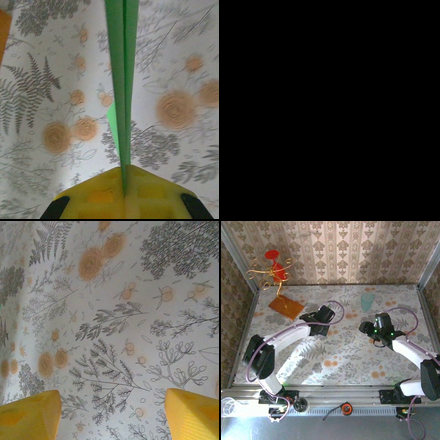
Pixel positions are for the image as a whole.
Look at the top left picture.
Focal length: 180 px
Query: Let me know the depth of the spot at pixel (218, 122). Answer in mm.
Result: About 174 millimetres.
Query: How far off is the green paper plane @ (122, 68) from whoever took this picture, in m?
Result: That's 0.069 metres.
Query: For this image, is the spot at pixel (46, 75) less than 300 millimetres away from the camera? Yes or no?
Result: Yes.
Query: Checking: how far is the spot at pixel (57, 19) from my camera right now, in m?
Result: Around 0.235 metres.
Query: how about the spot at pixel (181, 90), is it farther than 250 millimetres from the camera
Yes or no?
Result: No.
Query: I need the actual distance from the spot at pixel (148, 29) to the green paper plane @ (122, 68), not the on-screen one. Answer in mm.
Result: ~156 millimetres
